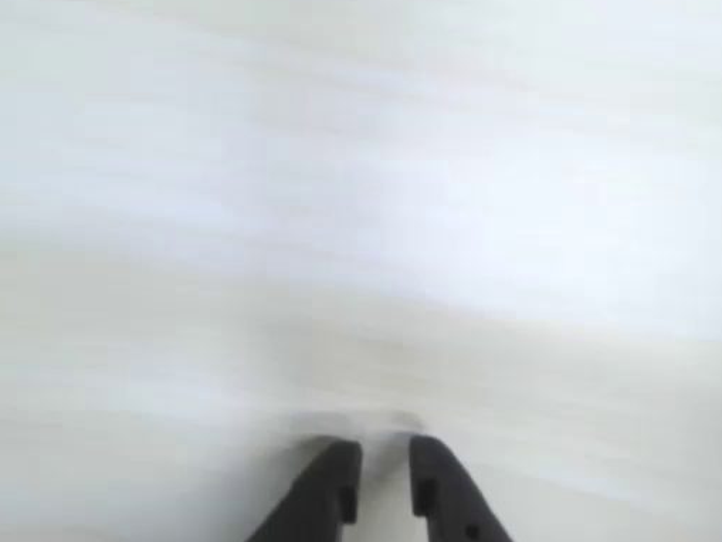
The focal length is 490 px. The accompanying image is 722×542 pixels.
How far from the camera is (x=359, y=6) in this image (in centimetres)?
12.3

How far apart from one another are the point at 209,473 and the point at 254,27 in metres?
0.11

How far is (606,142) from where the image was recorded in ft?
0.42

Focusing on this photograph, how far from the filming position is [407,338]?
4.78 inches

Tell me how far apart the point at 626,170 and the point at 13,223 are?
0.487 feet

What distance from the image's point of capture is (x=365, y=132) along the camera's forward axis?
4.81 inches

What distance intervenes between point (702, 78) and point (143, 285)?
0.15m

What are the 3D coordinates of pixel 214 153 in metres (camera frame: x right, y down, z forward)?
(-0.035, -0.028, 0.118)

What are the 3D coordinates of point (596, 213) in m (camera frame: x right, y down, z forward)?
(0.057, -0.014, 0.128)

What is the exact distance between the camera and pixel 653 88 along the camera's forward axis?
5.15 inches

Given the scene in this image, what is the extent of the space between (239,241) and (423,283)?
0.05 metres

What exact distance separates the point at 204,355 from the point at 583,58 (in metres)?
0.12

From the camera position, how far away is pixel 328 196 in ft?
0.40

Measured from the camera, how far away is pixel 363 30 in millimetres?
123

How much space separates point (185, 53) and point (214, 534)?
0.12m

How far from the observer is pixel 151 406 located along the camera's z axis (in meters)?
0.11

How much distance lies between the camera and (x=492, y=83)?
4.97 inches

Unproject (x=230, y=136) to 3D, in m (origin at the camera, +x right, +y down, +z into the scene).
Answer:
(-0.031, -0.032, 0.118)
